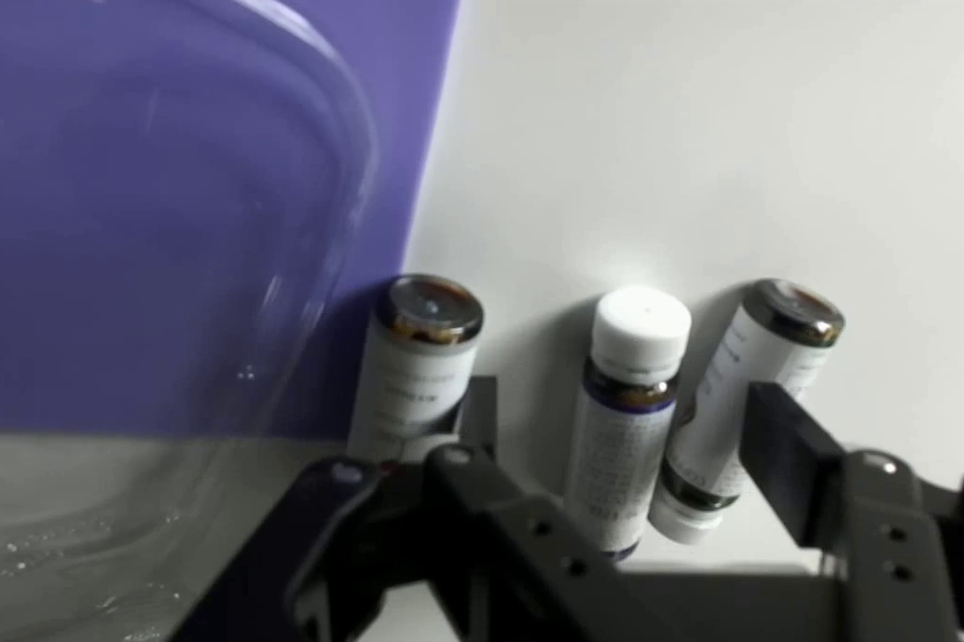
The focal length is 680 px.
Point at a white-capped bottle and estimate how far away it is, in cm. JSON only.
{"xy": [622, 456], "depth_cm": 17.2}
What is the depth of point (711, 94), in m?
0.148
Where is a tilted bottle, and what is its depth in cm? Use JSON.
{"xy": [713, 425], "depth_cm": 18.4}
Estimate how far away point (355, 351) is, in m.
0.165
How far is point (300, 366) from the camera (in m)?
0.164
